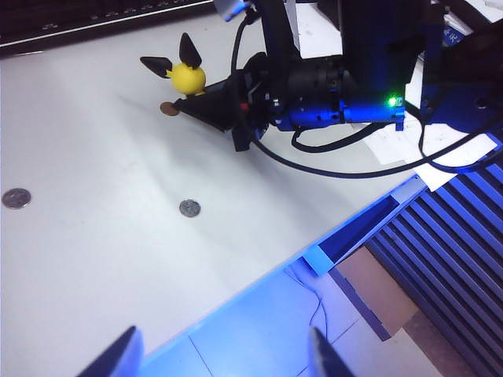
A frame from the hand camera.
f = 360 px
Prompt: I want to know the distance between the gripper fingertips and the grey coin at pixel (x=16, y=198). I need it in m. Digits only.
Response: 0.253

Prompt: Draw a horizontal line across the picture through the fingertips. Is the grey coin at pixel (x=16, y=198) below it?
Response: no

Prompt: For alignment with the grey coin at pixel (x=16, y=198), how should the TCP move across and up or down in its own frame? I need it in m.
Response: left: 0.177; down: 0.060

